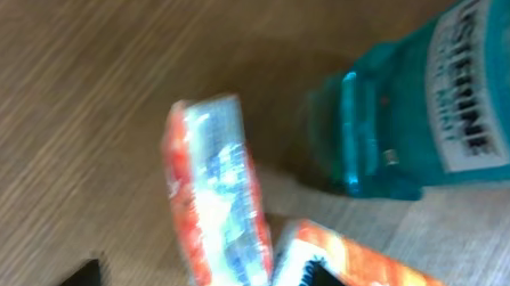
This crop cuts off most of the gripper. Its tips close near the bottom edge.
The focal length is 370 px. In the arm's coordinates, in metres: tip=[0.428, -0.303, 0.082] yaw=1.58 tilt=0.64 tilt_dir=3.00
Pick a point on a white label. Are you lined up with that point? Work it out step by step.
White label: at (472, 147)
Going straight down, the gripper lands at: (191, 261)
Error right in the image: about 0.083 m
Error up in the image: about 0.037 m
Image right, in the arm's axes = (cos(yaw), sin(yaw)) = (cos(1.58), sin(1.58)) = (-0.009, 1.000)
Image up, in the arm's axes = (-sin(yaw), cos(yaw)) = (-1.000, -0.009)
Move = error right * image right + error up * image up = 0.083 * (-0.009, 1.000) + 0.037 * (-1.000, -0.009) = (-0.038, 0.083) m
Goal = tip + move = (0.428, -0.303) + (-0.038, 0.083) = (0.390, -0.220) m
Length of the move = sqrt((-0.038)^2 + 0.083^2) = 0.091 m
Lined up (within 0.02 m)? 0.091 >= 0.02, so no
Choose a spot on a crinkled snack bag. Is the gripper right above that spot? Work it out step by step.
Crinkled snack bag: at (221, 229)
Going straight down, the gripper lands at: (191, 261)
Error right in the image: about 0.010 m
Error up in the image: about 0.012 m
Image right, in the arm's axes = (cos(yaw), sin(yaw)) = (cos(1.58), sin(1.58)) = (-0.009, 1.000)
Image up, in the arm's axes = (-sin(yaw), cos(yaw)) = (-1.000, -0.009)
Move = error right * image right + error up * image up = 0.010 * (-0.009, 1.000) + 0.012 * (-1.000, -0.009) = (-0.012, 0.010) m
Goal = tip + move = (0.428, -0.303) + (-0.012, 0.010) = (0.416, -0.293) m
Length of the move = sqrt((-0.012)^2 + 0.010^2) = 0.016 m
Lined up (within 0.02 m)? 0.016 < 0.02, so yes
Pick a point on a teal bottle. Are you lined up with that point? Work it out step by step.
Teal bottle: at (444, 113)
Going straight down, the gripper lands at: (191, 261)
Error right in the image: about 0.080 m
Error up in the image: about 0.050 m
Image right, in the arm's axes = (cos(yaw), sin(yaw)) = (cos(1.58), sin(1.58)) = (-0.009, 1.000)
Image up, in the arm's axes = (-sin(yaw), cos(yaw)) = (-1.000, -0.009)
Move = error right * image right + error up * image up = 0.080 * (-0.009, 1.000) + 0.050 * (-1.000, -0.009) = (-0.051, 0.080) m
Goal = tip + move = (0.428, -0.303) + (-0.051, 0.080) = (0.377, -0.223) m
Length of the move = sqrt((-0.051)^2 + 0.080^2) = 0.095 m
Lined up (within 0.02 m)? 0.095 >= 0.02, so no
